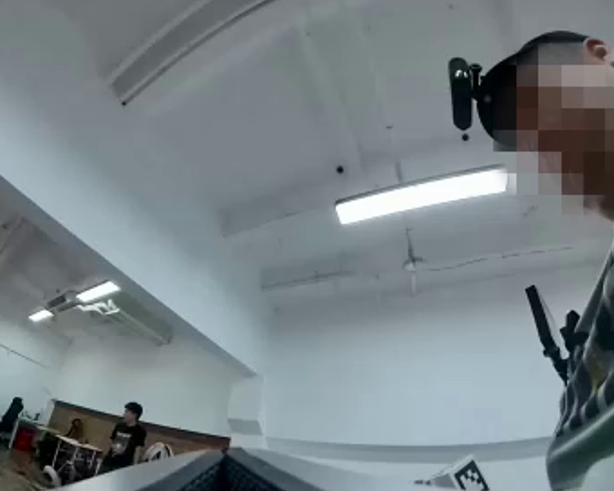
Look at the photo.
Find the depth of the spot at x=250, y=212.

2.74 m

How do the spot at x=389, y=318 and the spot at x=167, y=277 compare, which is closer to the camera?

the spot at x=167, y=277

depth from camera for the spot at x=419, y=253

3.00 m

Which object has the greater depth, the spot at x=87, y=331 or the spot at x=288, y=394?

the spot at x=87, y=331

